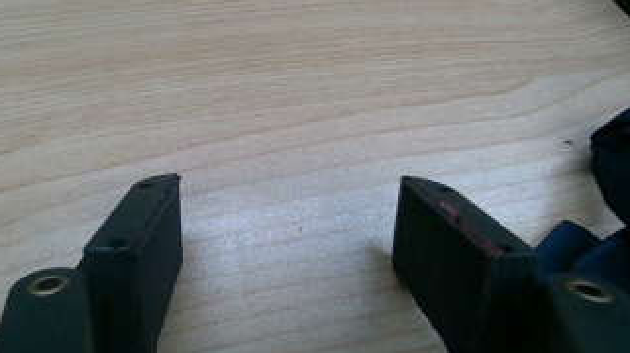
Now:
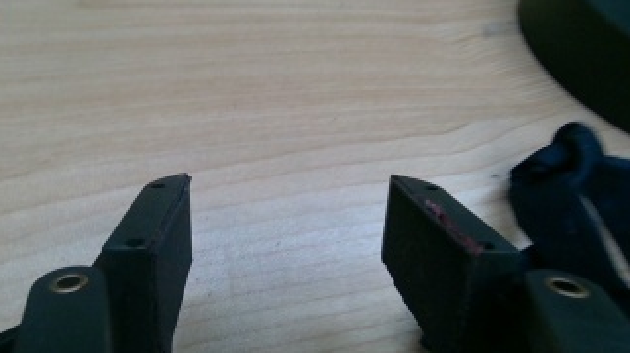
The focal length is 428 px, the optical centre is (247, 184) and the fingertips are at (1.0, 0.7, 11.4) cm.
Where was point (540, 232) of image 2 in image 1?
out of view
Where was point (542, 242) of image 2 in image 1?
out of view
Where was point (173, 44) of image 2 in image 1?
[178, 0]
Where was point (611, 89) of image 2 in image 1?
out of view
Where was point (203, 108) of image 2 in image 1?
[212, 72]
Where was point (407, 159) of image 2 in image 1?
[457, 125]
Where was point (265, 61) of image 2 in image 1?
[285, 16]
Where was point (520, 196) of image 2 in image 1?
[606, 166]
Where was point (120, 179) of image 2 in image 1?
[115, 155]
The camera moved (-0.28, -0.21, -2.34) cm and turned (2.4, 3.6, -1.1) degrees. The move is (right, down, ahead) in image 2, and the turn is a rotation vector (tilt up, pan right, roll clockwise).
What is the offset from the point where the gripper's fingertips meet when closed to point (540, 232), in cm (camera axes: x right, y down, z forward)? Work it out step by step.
Match in image 1: out of view, so can't triangulate
Depth by eye ~ 12.5 cm
Right of the camera = (x - centre x) * depth / focal length = (540 - 247) * 12.5 / 428 = 8.6 cm
Down from the camera = (y - centre y) * depth / focal length = (232 - 184) * 12.5 / 428 = 1.4 cm
From the fingertips = (right, down, depth) - fingertips = (8.6, 1.4, 12.5) - (1.0, 0.7, 11.4) = (7.6, 0.7, 1.1) cm
Between the fingers? no
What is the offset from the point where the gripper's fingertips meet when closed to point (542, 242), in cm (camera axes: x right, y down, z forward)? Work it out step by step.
Match in image 1: out of view, so can't triangulate
Depth by eye ~ 12.4 cm
Right of the camera = (x - centre x) * depth / focal length = (542 - 247) * 12.4 / 428 = 8.5 cm
Down from the camera = (y - centre y) * depth / focal length = (242 - 184) * 12.4 / 428 = 1.7 cm
From the fingertips = (right, down, depth) - fingertips = (8.5, 1.7, 12.4) - (1.0, 0.7, 11.4) = (7.5, 1.0, 1.0) cm
Between the fingers? no
